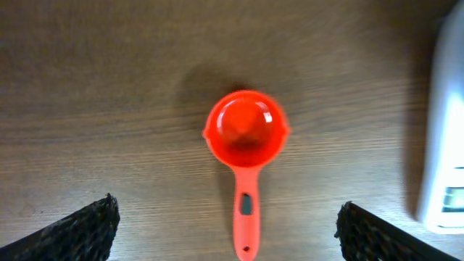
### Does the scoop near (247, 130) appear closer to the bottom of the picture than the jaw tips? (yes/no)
No.

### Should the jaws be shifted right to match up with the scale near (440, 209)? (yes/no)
Yes.

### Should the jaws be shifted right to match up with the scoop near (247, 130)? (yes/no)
Yes.

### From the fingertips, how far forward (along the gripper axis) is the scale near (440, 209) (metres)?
0.079 m in the pointing direction.

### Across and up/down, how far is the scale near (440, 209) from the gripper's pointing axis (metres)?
Shift 0.178 m right and 0.076 m down.

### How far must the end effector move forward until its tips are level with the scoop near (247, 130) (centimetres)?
Looks like 10.7 cm.

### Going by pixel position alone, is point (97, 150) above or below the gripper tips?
Point (97, 150) appears above the gripper tips in the photo.

